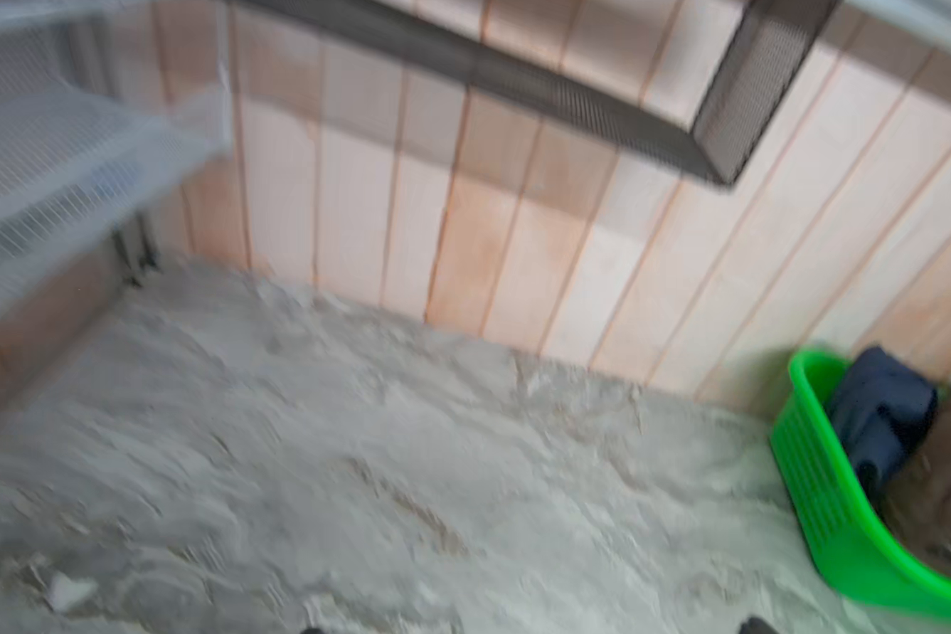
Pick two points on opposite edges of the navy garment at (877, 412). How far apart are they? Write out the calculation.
Actual size ~ 10.3 cm
Opposite edges: (846, 452), (912, 370)
Size in pixels = sqrt((912 - 846)**2 + (452 - 370)**2) = 105 px
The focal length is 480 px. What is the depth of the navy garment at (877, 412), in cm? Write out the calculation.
Depth = focal length * actual size / size in pixels = 480 * 10.3 / 105 = 47.1 cm
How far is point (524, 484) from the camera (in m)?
0.415
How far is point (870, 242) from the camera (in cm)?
48.3
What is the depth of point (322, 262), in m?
0.498
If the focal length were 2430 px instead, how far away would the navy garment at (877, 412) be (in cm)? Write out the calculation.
Depth = focal length * actual size / size in pixels = 2430 * 10.3 / 105 = 238.4 cm
